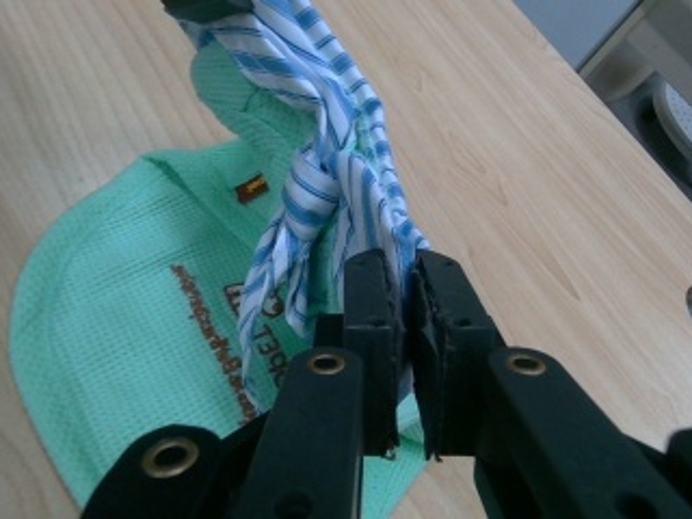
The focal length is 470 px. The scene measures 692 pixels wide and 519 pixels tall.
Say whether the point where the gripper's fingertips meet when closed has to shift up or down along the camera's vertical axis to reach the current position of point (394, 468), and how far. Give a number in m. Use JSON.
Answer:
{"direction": "down", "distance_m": 0.076}

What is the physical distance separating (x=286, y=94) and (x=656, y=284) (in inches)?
11.52

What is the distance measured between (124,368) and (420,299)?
130mm

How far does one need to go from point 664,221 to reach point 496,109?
151mm

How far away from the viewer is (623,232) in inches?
12.47

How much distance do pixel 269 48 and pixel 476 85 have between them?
27.2cm

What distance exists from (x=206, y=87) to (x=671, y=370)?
0.951ft

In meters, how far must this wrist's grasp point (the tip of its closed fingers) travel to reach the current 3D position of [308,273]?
0.03

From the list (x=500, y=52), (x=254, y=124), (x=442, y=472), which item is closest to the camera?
(x=254, y=124)

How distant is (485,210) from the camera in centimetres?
28.1

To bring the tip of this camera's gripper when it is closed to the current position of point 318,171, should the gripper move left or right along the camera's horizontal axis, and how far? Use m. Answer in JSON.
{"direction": "left", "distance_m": 0.018}

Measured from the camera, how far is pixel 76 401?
16.3 centimetres

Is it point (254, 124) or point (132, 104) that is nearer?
point (254, 124)

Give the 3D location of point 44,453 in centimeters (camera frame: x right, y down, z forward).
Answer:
(-9.9, 6.4, 15.5)

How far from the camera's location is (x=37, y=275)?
18.0cm

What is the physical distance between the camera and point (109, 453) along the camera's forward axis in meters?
0.16

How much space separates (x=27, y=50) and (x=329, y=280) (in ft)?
0.71

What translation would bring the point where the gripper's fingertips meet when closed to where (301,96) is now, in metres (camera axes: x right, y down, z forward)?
(-0.022, -0.048, 0.001)

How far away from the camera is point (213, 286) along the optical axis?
198 mm

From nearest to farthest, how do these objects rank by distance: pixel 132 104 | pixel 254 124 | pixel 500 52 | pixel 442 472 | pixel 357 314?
1. pixel 357 314
2. pixel 254 124
3. pixel 442 472
4. pixel 132 104
5. pixel 500 52

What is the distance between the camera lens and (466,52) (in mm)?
360

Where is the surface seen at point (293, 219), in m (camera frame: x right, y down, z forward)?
(-0.012, -0.009, 0.112)

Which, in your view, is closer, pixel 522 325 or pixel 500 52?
pixel 522 325

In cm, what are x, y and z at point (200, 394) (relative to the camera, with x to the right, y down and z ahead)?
(-5.4, 5.0, 17.6)

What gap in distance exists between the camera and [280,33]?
0.11 m

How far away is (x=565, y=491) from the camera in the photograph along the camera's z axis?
0.159ft

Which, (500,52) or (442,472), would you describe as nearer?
(442,472)
